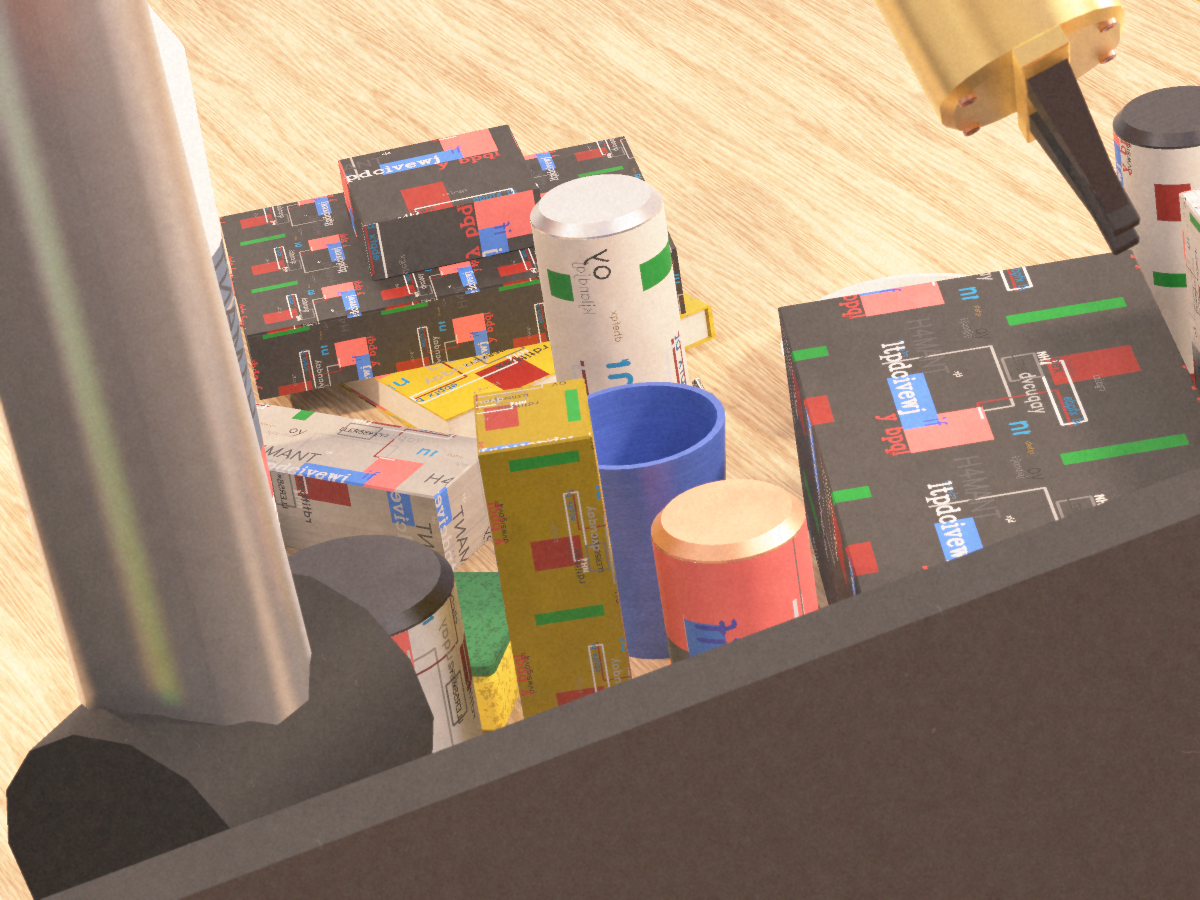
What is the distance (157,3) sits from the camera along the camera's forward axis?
2.335m

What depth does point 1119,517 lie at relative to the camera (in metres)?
1.061

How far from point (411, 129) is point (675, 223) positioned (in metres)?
0.197

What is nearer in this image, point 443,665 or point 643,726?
point 643,726

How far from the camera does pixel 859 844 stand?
3.442 ft

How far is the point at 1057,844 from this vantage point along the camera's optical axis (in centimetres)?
107.7

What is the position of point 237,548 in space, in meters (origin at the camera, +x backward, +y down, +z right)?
(-1.322, 0.030, -0.111)

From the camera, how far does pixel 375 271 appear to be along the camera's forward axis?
1.871 meters

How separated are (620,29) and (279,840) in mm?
1266

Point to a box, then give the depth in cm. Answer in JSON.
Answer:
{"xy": [440, 202], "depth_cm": 186.9}

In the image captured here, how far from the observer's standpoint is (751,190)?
6.616 feet

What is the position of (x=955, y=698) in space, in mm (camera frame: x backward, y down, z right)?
(-1045, 60, 86)

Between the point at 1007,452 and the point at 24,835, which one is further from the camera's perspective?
the point at 1007,452

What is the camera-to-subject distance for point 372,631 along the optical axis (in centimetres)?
139.0

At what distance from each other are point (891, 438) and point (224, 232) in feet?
1.543

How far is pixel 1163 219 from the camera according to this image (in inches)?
67.04

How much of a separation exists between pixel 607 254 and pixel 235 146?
49.7 centimetres

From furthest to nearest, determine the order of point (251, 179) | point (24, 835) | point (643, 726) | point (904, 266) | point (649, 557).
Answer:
1. point (251, 179)
2. point (904, 266)
3. point (649, 557)
4. point (24, 835)
5. point (643, 726)
